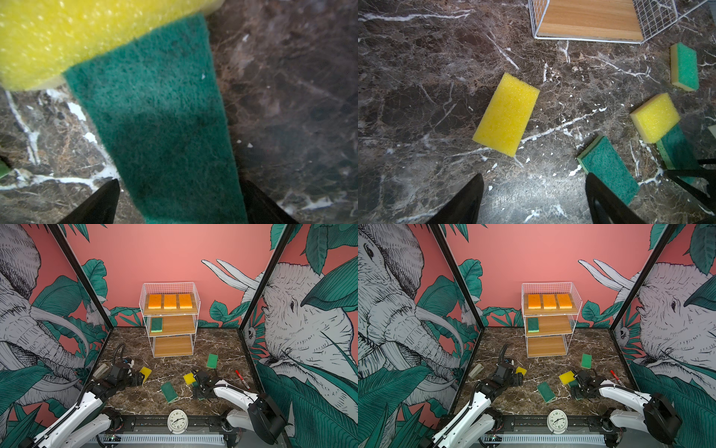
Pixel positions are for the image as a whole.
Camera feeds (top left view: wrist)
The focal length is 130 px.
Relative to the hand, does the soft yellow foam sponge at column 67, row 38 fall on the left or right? left
